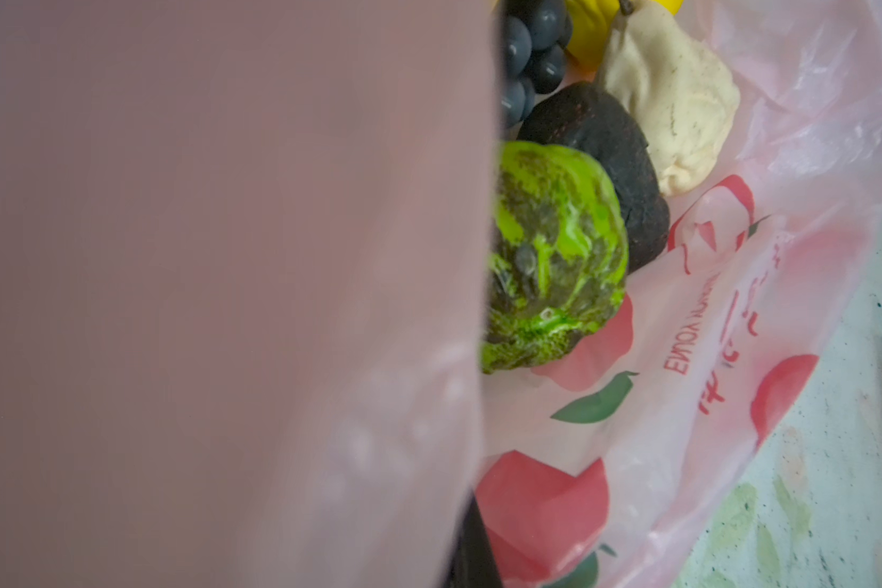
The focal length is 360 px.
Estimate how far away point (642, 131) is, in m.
0.150
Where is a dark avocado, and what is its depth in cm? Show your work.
Position in the image: (581, 118)
Edges: (549, 97), (666, 238)
Apparent size = √((666 - 549)² + (238 - 97)²) = 183 px
Real size ≈ 7.1 cm
Distance from the camera = focal length × real size / apparent size = 360 × 7.1 / 183 = 14.0 cm
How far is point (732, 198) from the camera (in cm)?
16.1
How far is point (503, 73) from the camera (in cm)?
13.8
